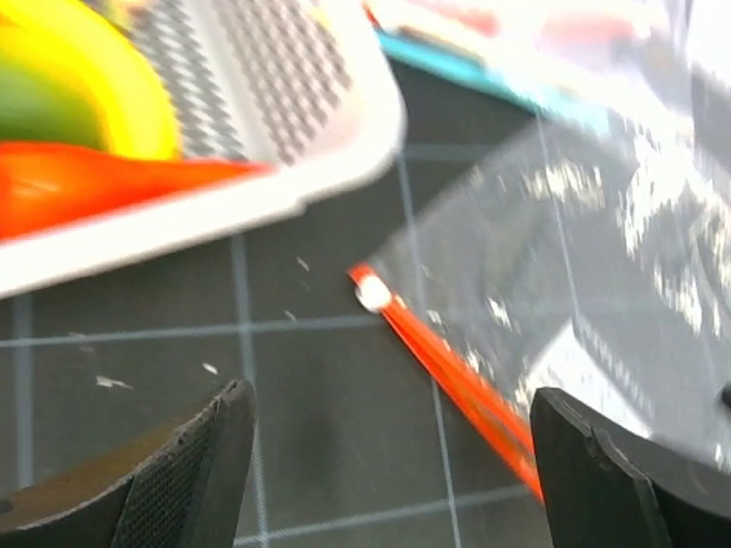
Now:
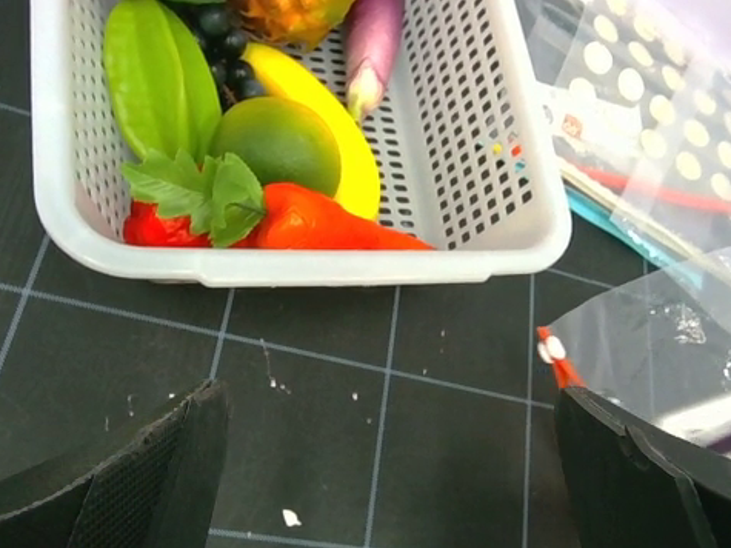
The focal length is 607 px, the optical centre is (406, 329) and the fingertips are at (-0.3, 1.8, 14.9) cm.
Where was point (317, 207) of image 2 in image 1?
[61, 164]
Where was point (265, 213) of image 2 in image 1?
out of view
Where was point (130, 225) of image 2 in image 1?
out of view
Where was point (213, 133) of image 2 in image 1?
out of view
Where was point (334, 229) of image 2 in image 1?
[97, 187]
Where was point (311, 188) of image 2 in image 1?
[48, 140]
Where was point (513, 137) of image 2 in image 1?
[314, 7]
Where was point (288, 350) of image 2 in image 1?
[115, 337]
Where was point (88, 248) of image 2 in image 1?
out of view
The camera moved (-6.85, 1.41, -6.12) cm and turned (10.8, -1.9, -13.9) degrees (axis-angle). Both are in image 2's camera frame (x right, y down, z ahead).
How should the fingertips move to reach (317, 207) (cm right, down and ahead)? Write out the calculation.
Same point in image 1: (61, 164)
Lens distortion: small
Corrected for the turn = (61, 164) rotated by (-10.8, 1.9, 13.9) degrees = (134, 213)
Disparity in x = 134 - 317 = -183 px
Pixels from centre = 134 - 406 = -272 px
Depth = (focal length × move right - pixels from centre × move ahead) / disparity = (607 × (-6.85) - (-272) × (-6.12)) / (-183) = (-4157.95 - 1664.64) / (-183) = -5822.59 / (-183) = 31.8 cm
Right of the camera = (x - centre x) × depth / focal length = (317 - 406) × 31.8 / 607 = -4.7 cm
Down from the camera = (y - centre y) × depth / focal length = (207 - 329) × 31.8 / 607 = -6.4 cm
Offset = (right, down, depth) - fingertips = (-4.7, -6.4, 31.8) - (-0.3, 1.8, 14.9) = (-4.4, -8.2, 16.9) cm
Is that point where the fingertips would close? no
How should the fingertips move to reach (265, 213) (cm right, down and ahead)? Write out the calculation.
Same point in image 1: out of view, so can't triangulate
Estimated depth ≈ 30.2 cm
Right of the camera = (x - centre x) × depth / focal length = (265 - 406) × 30.2 / 607 = -7.0 cm
Down from the camera = (y - centre y) × depth / focal length = (213 - 329) × 30.2 / 607 = -5.8 cm
Offset = (right, down, depth) - fingertips = (-7.0, -5.8, 30.2) - (-0.3, 1.8, 14.9) = (-6.7, -7.6, 15.3) cm
Is that point where the fingertips would close? no
